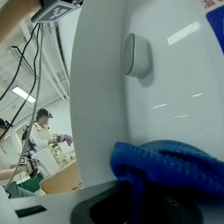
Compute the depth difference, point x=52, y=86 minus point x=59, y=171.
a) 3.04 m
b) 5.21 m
a) 3.04 m
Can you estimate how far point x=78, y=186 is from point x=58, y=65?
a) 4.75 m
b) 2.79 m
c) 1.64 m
b) 2.79 m
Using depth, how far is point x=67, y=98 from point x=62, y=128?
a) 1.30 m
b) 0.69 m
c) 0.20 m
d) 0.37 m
a) 1.30 m
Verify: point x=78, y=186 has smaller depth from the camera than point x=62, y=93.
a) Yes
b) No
a) Yes
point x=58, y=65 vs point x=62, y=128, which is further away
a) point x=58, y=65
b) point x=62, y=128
b) point x=62, y=128
